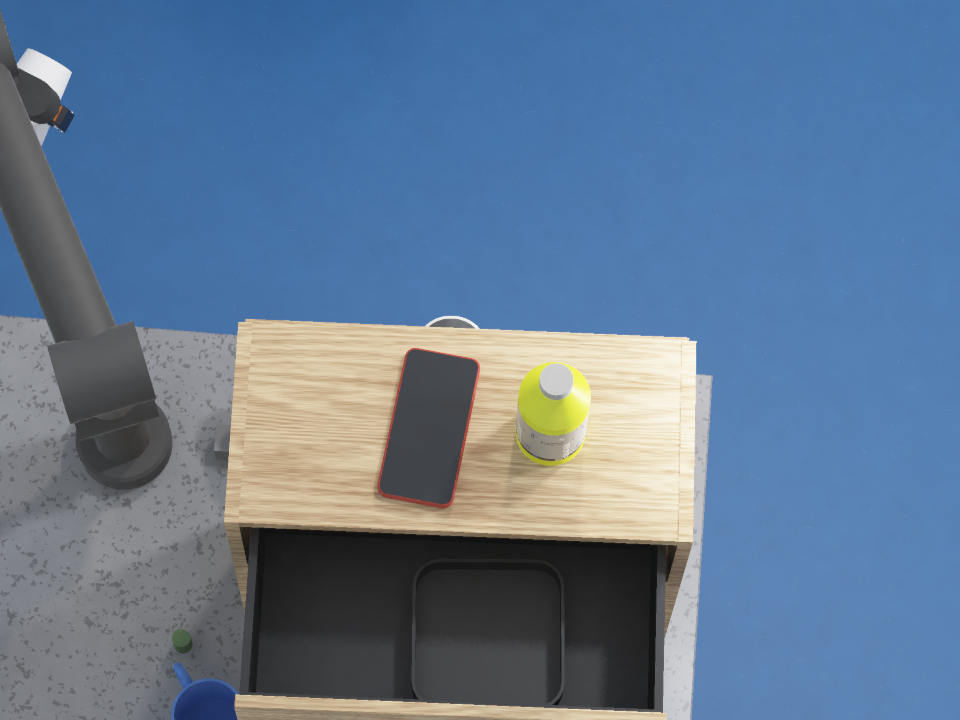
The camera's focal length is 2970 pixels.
The spot at pixel (481,148) appears at a camera distance of 4.48 metres.
From the lens, the phone at (428,428) is about 2.76 metres away.
From where the picture was taken, the cap at (182,641) is about 3.26 metres away.
The distance between the lens and the mug at (203,698) is 3.25 metres.
